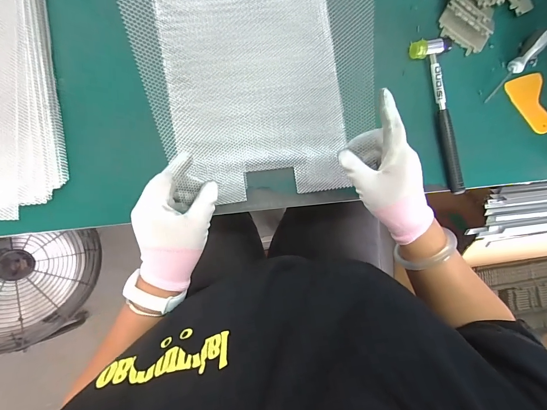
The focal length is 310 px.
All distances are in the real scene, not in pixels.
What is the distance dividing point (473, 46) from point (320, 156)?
31.1cm

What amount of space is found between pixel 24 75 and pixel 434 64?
57.2 centimetres

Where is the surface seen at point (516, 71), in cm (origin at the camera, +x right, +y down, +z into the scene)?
(39.5, -21.8, 47.8)

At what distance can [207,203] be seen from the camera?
0.36 m

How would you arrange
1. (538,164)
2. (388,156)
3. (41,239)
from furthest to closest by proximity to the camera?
1. (41,239)
2. (538,164)
3. (388,156)

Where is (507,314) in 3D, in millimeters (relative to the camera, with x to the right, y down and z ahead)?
(300, 141, 376)

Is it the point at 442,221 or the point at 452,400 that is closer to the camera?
the point at 452,400

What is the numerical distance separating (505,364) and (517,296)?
89.8cm

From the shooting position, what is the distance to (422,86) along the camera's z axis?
48.5 cm

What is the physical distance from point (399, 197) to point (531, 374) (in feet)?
0.61

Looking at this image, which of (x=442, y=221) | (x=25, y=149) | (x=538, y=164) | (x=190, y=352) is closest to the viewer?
(x=190, y=352)

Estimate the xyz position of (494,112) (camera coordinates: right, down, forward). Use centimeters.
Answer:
(39.1, -16.4, 52.1)

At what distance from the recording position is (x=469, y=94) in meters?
0.51

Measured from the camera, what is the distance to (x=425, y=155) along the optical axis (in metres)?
0.50

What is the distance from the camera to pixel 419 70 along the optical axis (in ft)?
1.58

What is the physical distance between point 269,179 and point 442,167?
11.07 inches

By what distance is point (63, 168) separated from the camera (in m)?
0.42

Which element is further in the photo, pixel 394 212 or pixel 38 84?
pixel 38 84

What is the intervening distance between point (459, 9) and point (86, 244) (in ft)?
3.57

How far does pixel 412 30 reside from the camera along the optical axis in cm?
48.2

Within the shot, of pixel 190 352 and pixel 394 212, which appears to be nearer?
pixel 190 352

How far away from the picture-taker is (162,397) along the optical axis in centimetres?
21.4

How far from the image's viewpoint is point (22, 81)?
0.40 meters
